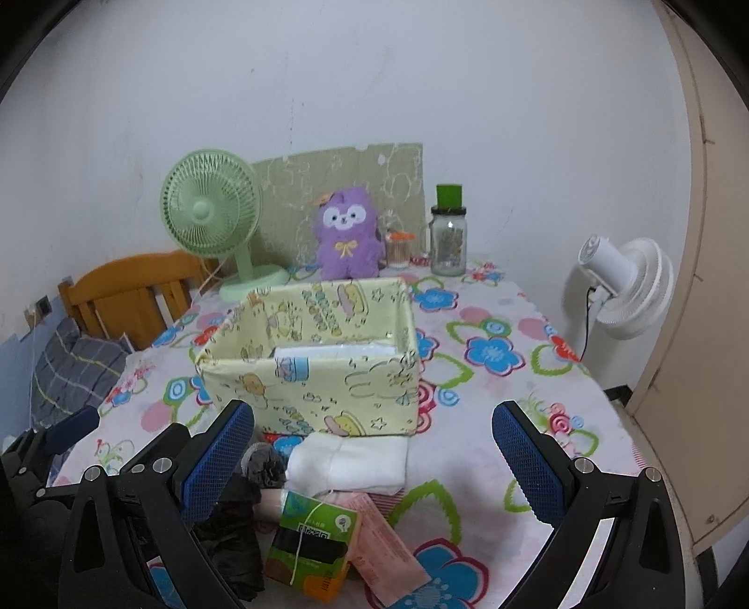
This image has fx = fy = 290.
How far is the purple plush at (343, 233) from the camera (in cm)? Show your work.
Physical span ≈ 12.9 cm
Edge pixels: (317, 235), (378, 231)
Apparent span = √((378 − 317)² + (235 − 231)²) = 61 px
Distance from the camera = focal length × physical span / apparent span = 290 × 12.9 / 61 = 61.3 cm
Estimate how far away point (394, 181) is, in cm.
61.4
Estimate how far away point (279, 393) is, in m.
0.23
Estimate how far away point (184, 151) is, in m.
0.55
